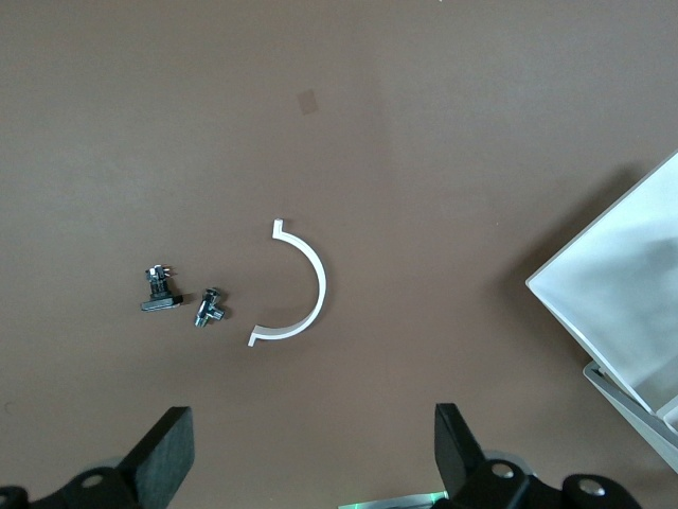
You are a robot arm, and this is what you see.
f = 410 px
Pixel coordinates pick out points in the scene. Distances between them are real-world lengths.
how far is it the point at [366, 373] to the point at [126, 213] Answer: Straight-line distance, the point at [366, 373] to the point at [126, 213]: 42.9 centimeters.
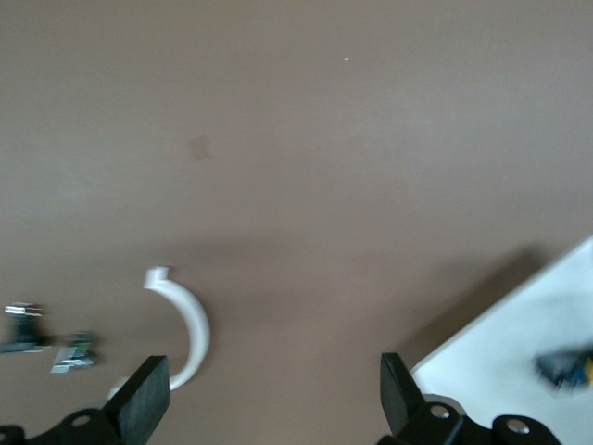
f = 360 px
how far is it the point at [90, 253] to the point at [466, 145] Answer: Straight-line distance, the point at [90, 253] to the point at [466, 145]: 51.5 centimeters.
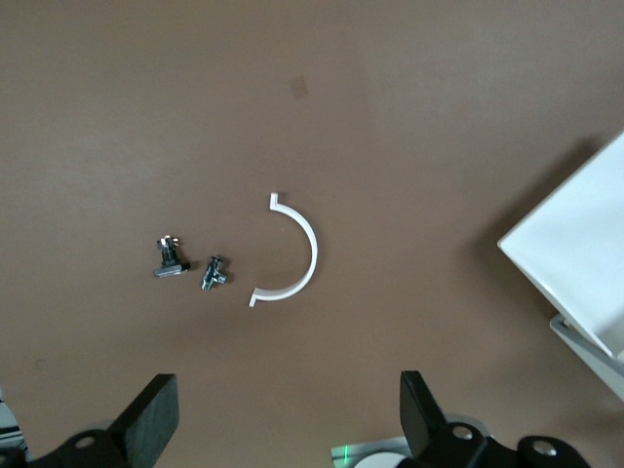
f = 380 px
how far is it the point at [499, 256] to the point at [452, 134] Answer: Straight-line distance, the point at [499, 256] to the point at [452, 134]: 21.5 centimeters.
